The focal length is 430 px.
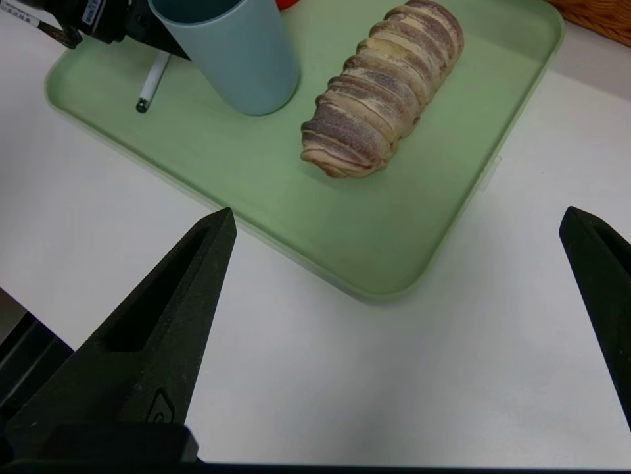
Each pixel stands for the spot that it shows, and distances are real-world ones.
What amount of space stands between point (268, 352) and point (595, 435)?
0.683ft

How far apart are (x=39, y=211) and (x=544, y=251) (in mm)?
398

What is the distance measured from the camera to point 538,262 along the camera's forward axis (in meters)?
0.268

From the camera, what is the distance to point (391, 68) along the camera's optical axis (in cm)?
28.7

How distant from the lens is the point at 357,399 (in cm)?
27.1

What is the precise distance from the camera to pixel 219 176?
0.344 metres

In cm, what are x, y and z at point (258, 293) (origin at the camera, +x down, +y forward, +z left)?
(4.0, 30.9, 4.0)

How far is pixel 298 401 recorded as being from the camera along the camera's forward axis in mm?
280

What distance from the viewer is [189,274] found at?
0.094 meters

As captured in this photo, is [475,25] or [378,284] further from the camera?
[475,25]

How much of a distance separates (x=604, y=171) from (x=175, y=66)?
357 mm

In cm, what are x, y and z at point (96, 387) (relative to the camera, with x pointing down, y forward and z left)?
(2.3, 6.7, 3.3)

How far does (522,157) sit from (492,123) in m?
0.034

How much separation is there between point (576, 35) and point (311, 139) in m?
0.223

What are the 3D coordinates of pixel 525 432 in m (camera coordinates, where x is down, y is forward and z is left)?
(0.117, 0.241, -0.125)

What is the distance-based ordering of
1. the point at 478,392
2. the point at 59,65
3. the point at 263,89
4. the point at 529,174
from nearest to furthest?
the point at 478,392
the point at 529,174
the point at 263,89
the point at 59,65

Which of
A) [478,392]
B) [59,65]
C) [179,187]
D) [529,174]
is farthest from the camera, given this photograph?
[59,65]

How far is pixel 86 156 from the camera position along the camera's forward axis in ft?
1.263

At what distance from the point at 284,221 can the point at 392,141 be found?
96 millimetres

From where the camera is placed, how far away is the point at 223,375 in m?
0.297

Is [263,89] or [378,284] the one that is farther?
[263,89]

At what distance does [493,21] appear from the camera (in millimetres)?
327

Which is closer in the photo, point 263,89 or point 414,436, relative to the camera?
point 414,436
